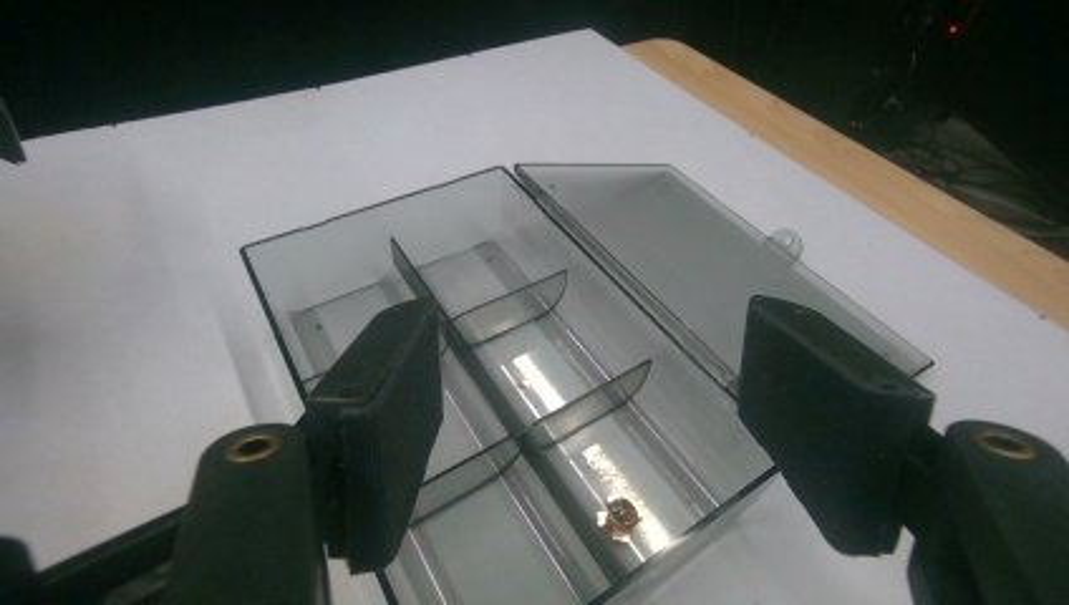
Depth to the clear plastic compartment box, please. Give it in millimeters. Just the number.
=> 245
